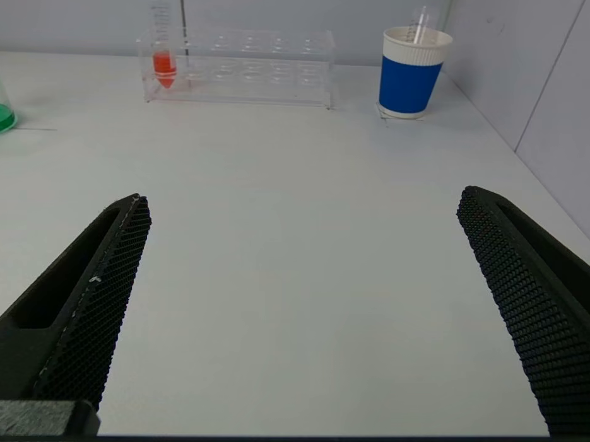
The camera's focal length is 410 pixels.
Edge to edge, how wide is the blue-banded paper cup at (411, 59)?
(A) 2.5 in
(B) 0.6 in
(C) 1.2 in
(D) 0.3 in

(A)

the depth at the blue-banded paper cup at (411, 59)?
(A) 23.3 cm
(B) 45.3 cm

(B)

